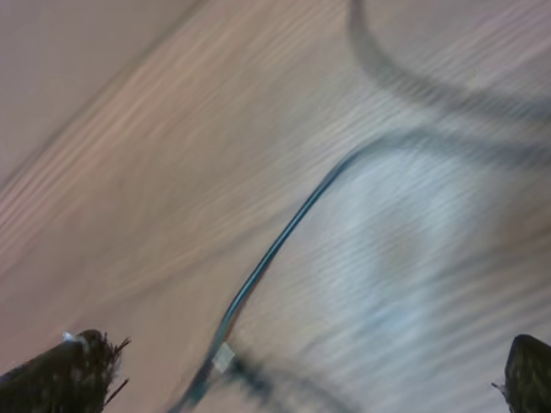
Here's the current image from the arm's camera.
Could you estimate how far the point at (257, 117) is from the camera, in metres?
Approximately 0.291 m.
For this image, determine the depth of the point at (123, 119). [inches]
Close to 13.6 in.
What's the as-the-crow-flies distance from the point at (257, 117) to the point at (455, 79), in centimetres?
It comes to 13.5 cm.
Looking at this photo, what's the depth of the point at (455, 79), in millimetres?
232 mm.
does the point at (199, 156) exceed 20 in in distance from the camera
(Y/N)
N.
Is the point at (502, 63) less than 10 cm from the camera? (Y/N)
N.
